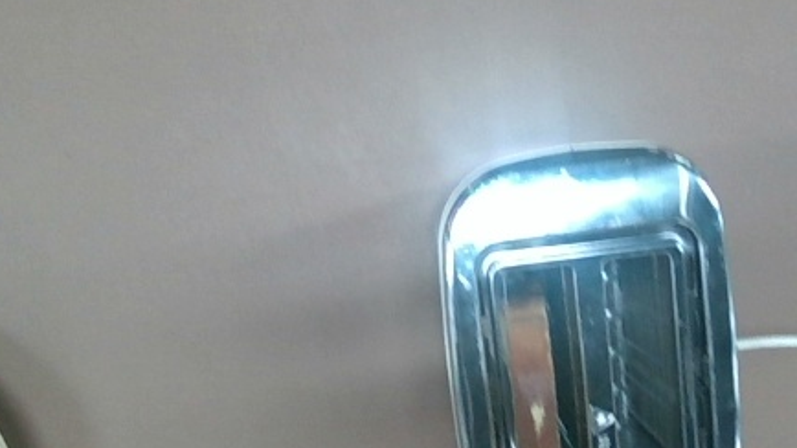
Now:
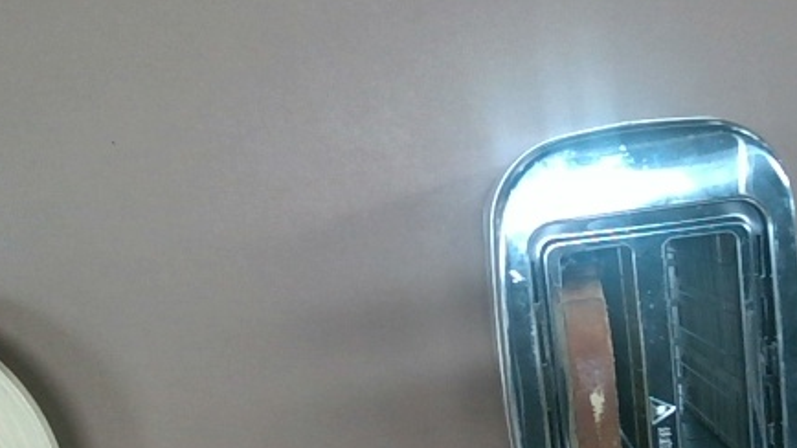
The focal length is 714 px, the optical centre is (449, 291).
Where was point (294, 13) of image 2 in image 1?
[251, 30]
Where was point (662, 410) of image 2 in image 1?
[601, 420]
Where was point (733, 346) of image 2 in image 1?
[669, 358]
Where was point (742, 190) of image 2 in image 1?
[676, 213]
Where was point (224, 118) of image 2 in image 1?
[181, 132]
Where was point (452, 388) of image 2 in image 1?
[406, 396]
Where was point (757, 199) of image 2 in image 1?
[689, 221]
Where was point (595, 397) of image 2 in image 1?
[536, 410]
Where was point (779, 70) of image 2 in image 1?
[717, 93]
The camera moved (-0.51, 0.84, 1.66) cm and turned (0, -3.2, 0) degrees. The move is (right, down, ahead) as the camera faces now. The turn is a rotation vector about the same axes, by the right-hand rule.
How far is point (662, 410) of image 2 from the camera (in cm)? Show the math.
In image 1: (601, 420)
Lens distortion: small
With the camera's turn undone = (601, 420) rotated by (0, 3.2, 0) degrees = (643, 422)
Disparity in x = 643 - 662 = -19 px
Pixels from centre = 643 - 449 = 194 px
Depth = (focal length * move right - pixels from centre * move ahead) / disparity = (714 * (-0.51) - 194 * 1.66) / (-19) = (-364.14 - 322.04) / (-19) = -686.18 / (-19) = 36.1 cm
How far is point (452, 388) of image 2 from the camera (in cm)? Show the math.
In image 1: (406, 396)
Lens distortion: small
With the camera's turn undone = (406, 396) rotated by (0, 3.2, 0) degrees = (446, 396)
Disparity in y = 396 - 388 = 8 px, too small to triangulate
Depth by eye: about 55.0 cm
